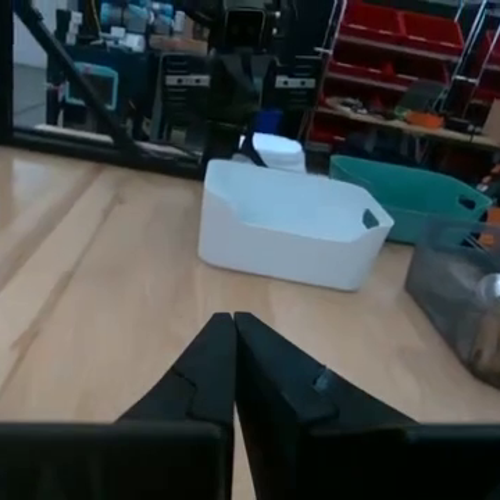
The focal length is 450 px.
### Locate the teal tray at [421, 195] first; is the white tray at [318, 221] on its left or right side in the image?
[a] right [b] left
b

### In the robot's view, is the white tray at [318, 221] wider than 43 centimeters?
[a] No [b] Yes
a

